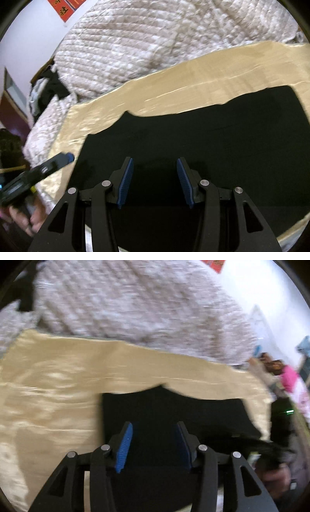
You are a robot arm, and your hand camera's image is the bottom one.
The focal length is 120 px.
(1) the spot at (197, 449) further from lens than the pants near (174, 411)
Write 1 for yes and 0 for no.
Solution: 0
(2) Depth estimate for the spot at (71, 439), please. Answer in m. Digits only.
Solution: 0.127
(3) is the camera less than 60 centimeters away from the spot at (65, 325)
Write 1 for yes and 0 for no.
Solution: 1
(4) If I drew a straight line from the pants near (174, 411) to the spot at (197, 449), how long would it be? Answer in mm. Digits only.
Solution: 146
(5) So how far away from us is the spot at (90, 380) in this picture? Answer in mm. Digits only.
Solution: 219
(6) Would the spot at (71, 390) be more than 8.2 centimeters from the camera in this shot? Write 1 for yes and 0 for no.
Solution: 1
